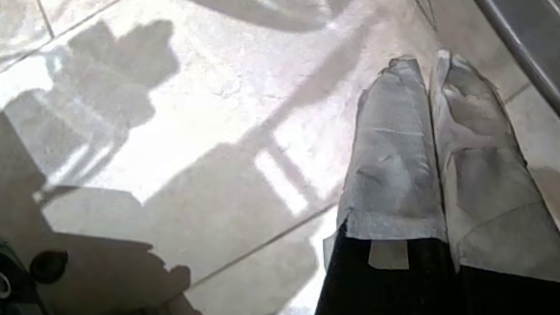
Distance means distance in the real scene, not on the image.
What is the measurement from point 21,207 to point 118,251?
0.132m

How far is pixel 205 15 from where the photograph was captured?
2.335 ft

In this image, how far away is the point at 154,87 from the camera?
0.719 m

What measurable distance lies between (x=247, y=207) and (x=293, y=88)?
0.134 meters

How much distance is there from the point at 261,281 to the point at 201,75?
9.18 inches

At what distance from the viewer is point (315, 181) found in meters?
0.647

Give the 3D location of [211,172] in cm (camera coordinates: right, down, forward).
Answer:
(-6.9, 1.4, 68.4)

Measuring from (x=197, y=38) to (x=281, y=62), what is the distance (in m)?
0.105

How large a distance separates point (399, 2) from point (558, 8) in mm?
364

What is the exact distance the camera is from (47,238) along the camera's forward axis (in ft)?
2.411

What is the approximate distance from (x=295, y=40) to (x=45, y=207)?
0.334 m

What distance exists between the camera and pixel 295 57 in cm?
67.1

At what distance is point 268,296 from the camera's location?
0.647 metres

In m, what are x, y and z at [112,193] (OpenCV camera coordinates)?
(-0.177, 0.037, 0.717)

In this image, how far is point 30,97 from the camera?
2.519 ft

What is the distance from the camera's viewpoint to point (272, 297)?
0.646 metres

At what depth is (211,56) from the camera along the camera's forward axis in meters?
0.702

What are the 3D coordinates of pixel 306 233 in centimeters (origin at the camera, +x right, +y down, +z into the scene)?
(3.0, 7.6, 64.3)
